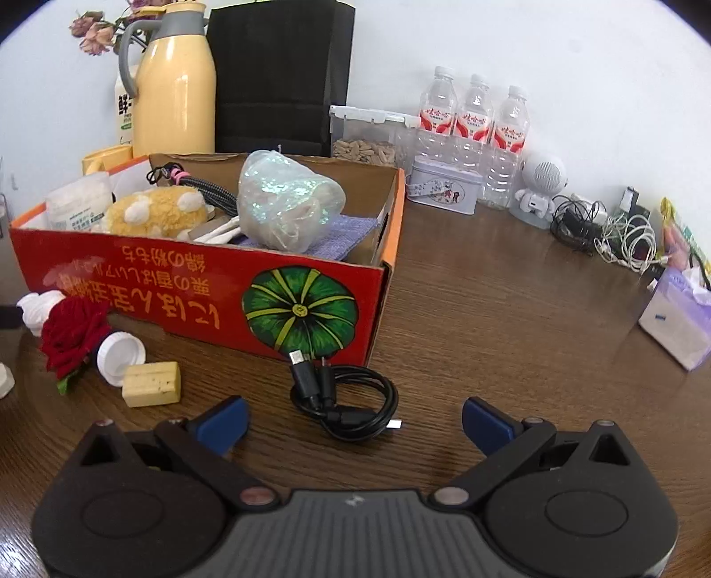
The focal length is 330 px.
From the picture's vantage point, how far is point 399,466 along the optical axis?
14.3cm

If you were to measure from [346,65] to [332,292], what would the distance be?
51.7 centimetres

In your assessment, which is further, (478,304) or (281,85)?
(281,85)

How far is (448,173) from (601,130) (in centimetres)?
34.7

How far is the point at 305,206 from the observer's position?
0.579ft

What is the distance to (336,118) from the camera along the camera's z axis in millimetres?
417

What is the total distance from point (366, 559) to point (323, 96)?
52.3 cm

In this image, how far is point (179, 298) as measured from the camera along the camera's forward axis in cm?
16.5

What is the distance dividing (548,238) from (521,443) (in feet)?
1.575

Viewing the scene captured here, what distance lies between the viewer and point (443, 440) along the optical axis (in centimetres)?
15.6

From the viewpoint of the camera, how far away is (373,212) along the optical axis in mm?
347

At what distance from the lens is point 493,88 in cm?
42.2

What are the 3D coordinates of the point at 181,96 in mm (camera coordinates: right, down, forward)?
(-245, -315, 337)

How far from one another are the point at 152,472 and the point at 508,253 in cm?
39.8

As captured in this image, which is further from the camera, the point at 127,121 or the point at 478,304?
the point at 127,121

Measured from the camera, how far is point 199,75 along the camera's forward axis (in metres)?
0.336

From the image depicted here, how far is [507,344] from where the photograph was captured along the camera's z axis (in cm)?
22.5

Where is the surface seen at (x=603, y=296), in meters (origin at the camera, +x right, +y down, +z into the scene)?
(0.303, -0.030, 0.322)

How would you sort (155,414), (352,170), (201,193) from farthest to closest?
1. (352,170)
2. (201,193)
3. (155,414)

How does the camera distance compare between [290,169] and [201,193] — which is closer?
[290,169]

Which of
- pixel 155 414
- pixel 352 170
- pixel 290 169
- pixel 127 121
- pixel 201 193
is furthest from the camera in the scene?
pixel 127 121

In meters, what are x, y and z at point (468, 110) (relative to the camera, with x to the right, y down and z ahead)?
(0.181, -0.342, 0.435)

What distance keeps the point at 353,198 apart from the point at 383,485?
0.953 feet
